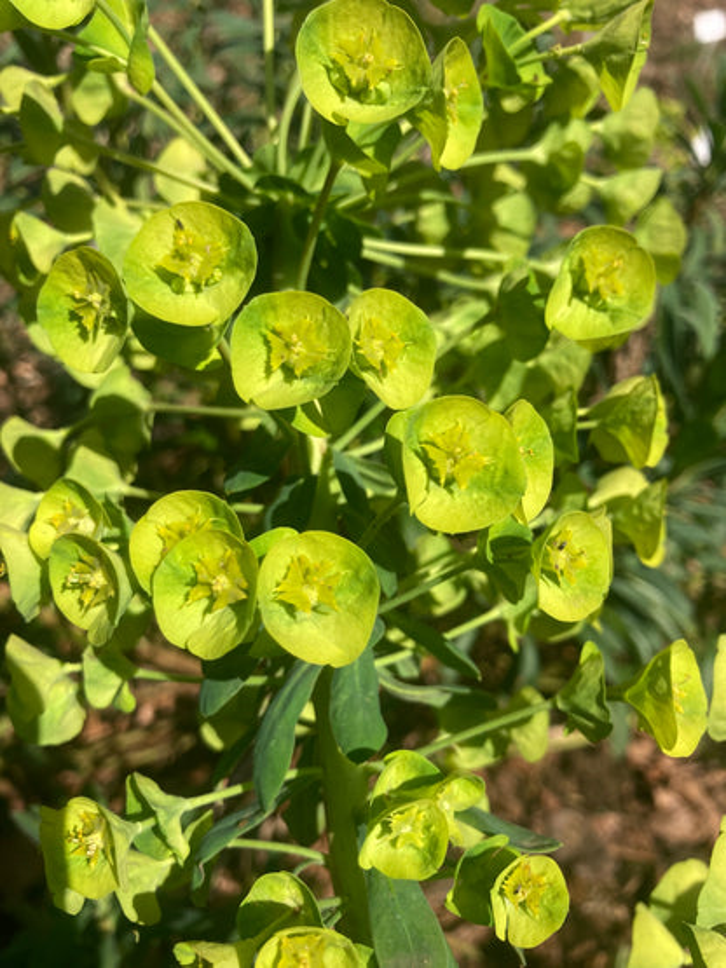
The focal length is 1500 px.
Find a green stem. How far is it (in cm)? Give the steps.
Pixel: (344, 818)
Edges: (323, 672), (358, 940)
Apparent size = √((358 − 323)² + (940 − 672)²) = 270 px
True size ≈ 5.2 cm
Depth = focal length × true size ÷ apparent size = 1500 × 5.2 ÷ 270 = 28.9 cm
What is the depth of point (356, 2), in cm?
24.9
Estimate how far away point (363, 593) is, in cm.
25.7
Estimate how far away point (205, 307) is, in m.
0.263
